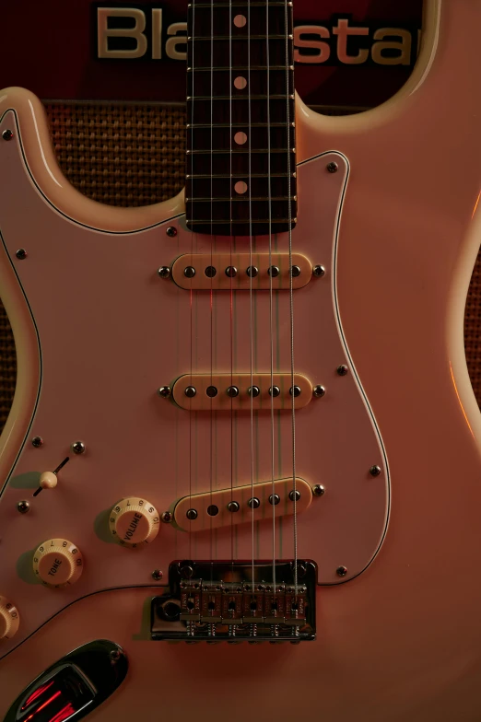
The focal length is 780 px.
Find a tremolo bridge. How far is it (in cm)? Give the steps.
Location: (236, 603)
Endpoints: (151, 607), (313, 598)
Size in pixels = √((313 - 151)² + (607 - 598)²) = 162 px
Actual size ≈ 8.2 cm
Distance from the camera = focal length × actual size / size in pixels = 780 × 8.2 / 162 = 39.5 cm
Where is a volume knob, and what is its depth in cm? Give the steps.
Location: (134, 522)
Endpoints: (110, 528), (158, 516)
Size in pixels = √((158 - 110)² + (528 - 516)²) = 49 px
Actual size ≈ 2.5 cm
Distance from the camera = focal length × actual size / size in pixels = 780 × 2.5 / 49 = 39.8 cm
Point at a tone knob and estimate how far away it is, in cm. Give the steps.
Location: (58, 563)
Endpoints: (33, 555), (82, 568)
Size in pixels = √((82 - 33)² + (568 - 555)²) = 51 px
Actual size ≈ 2.5 cm
Distance from the camera = focal length × actual size / size in pixels = 780 × 2.5 / 51 = 38.2 cm
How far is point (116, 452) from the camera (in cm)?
40.2
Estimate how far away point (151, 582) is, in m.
0.401
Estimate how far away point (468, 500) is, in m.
0.401
